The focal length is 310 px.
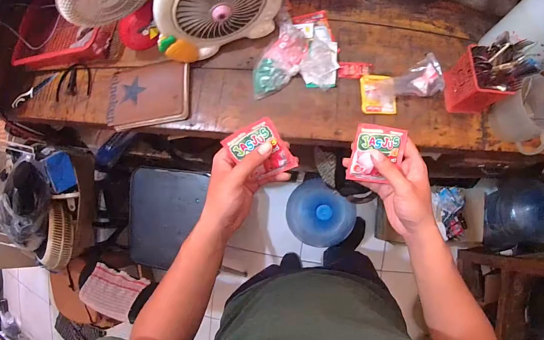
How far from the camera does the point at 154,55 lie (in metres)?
0.687

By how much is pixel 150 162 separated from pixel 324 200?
2.334 ft

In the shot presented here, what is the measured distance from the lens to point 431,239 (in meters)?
0.352

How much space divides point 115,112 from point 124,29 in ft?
0.735

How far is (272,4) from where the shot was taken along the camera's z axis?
1.874 ft

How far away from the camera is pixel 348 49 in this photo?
2.091 feet

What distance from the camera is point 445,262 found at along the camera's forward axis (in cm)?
34.8

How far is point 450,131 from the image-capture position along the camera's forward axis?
598 millimetres

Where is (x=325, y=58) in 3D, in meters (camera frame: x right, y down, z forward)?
(0.107, -0.233, 0.615)

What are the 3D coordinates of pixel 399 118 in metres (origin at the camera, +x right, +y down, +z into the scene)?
(0.270, -0.109, 0.613)

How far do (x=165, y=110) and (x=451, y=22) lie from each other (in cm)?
73.0

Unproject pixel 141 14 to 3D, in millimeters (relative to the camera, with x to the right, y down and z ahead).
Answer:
(-346, -363, 651)

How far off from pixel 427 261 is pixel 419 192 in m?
0.095

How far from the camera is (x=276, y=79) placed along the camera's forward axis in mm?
635

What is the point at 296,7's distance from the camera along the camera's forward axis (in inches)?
26.30

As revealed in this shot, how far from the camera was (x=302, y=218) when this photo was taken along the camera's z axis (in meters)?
1.222
